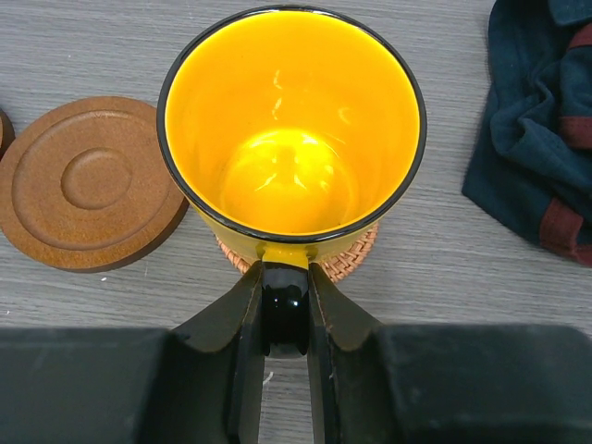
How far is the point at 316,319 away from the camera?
8.6 cm

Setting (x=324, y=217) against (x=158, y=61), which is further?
(x=158, y=61)

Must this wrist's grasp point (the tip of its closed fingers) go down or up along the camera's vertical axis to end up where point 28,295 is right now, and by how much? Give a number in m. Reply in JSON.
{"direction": "down", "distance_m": 0.019}

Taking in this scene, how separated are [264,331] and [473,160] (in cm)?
18.3

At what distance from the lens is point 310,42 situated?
0.436ft

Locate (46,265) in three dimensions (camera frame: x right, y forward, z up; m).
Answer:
(-0.134, 0.197, -0.021)

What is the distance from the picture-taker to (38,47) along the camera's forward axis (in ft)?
0.827

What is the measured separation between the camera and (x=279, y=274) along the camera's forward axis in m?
0.116

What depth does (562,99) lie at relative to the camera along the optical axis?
0.200m

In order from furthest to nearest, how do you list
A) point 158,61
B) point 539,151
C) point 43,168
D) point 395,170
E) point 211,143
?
1. point 158,61
2. point 43,168
3. point 539,151
4. point 211,143
5. point 395,170

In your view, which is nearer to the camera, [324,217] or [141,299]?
[324,217]

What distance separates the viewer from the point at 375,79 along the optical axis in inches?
5.09

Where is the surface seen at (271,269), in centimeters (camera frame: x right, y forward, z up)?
(-0.6, 11.8, -1.4)

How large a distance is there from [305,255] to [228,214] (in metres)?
0.053

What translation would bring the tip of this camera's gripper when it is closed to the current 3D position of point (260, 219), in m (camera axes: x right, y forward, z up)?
(-0.011, 0.012, 0.021)

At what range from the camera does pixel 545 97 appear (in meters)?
0.209

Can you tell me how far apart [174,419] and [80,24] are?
0.311 m

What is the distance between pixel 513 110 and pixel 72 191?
26.2 cm

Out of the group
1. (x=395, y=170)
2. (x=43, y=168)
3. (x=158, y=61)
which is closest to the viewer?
(x=395, y=170)

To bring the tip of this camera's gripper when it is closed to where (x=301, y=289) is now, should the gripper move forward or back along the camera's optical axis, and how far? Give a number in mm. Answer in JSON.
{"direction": "back", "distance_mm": 37}

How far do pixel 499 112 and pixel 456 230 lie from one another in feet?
0.255

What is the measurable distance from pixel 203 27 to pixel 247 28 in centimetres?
16.3

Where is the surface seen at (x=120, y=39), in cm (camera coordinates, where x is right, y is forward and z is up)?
(-12.2, 25.7, 13.4)

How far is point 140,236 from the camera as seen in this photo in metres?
0.194

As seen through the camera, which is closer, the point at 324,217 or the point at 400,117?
the point at 400,117

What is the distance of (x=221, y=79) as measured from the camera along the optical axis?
136 mm

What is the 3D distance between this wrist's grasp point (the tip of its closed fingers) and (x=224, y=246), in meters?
0.061
